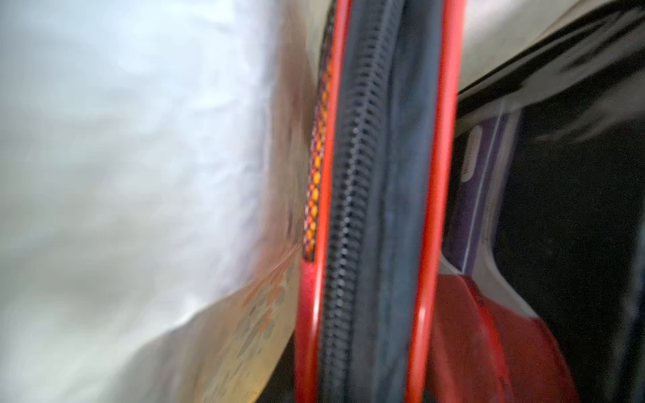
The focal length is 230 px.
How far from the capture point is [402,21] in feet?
0.189

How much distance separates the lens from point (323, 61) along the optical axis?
0.194 feet

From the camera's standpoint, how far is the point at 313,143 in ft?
0.198

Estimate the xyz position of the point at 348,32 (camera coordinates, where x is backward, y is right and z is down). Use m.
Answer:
(-0.056, 0.003, -0.038)

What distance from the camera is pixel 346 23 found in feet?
0.184

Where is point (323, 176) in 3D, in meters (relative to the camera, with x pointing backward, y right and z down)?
(-0.058, -0.003, -0.005)

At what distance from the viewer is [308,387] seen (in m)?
0.060

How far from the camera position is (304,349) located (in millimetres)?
59

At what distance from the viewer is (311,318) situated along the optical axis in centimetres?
5.8

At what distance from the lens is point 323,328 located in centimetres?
5.7

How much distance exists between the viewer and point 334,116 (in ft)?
0.185
